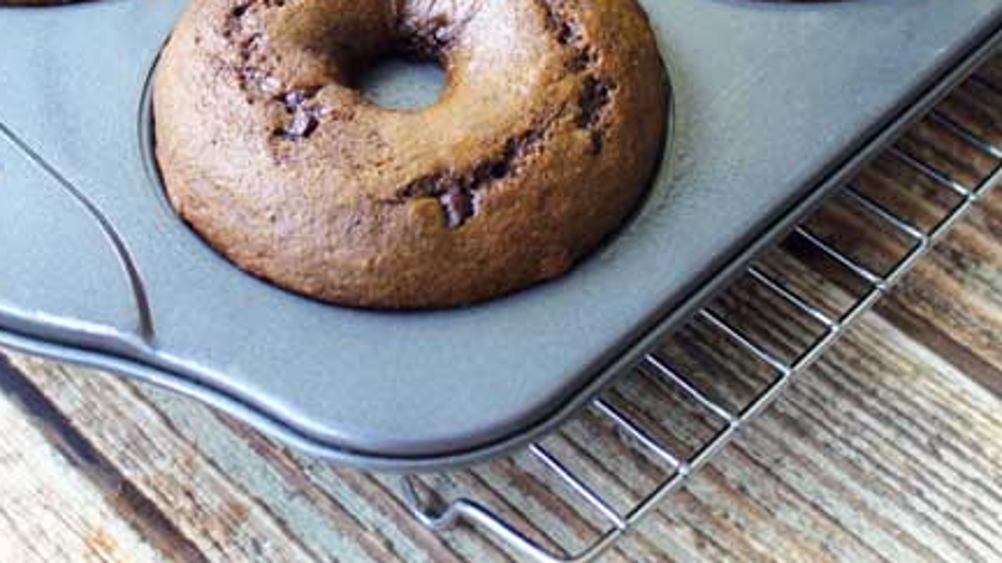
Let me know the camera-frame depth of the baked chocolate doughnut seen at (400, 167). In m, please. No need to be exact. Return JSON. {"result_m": 0.39}
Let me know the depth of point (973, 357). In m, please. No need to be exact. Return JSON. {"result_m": 0.41}
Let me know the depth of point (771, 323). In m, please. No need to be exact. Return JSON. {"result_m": 0.42}
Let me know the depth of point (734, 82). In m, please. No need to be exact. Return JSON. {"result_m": 0.41}
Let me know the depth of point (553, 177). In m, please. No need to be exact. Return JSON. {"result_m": 0.39}
